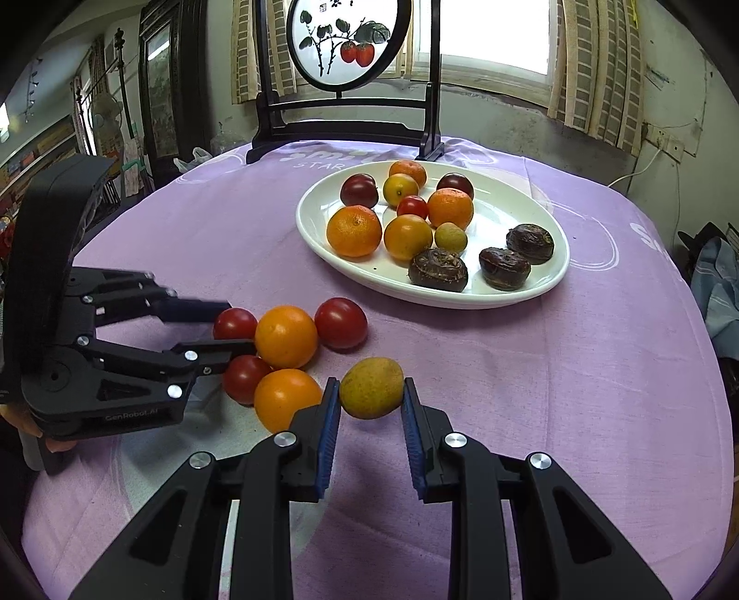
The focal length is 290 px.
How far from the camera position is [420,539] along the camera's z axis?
10.0cm

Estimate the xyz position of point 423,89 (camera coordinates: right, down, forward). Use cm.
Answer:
(19.1, -81.6, 78.1)

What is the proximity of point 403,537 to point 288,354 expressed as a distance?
0.11m

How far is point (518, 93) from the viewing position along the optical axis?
25.55 inches

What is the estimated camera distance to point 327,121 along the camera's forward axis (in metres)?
0.44

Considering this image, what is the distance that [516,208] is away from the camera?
27.5 cm

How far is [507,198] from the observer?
0.29 metres

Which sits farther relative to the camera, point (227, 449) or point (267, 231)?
point (267, 231)

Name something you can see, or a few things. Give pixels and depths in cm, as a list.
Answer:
- firm yellow fruit (372, 388): 10.6 cm

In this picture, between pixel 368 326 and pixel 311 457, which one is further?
pixel 368 326

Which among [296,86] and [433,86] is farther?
[296,86]

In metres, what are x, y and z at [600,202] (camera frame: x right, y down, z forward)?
(0.373, -0.182, 0.324)

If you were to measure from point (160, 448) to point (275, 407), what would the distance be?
0.300 ft

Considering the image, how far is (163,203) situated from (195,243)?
20.0 centimetres

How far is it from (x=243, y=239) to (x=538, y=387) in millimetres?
289

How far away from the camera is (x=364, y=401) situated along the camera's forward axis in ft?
0.35

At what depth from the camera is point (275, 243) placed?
10.10 inches

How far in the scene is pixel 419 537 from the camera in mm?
101
